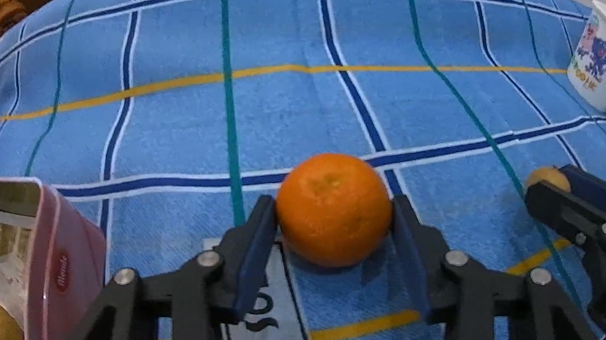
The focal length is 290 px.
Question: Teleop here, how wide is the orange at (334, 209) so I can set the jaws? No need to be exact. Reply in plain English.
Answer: The span of the orange at (334, 209) from edge to edge is 44 millimetres.

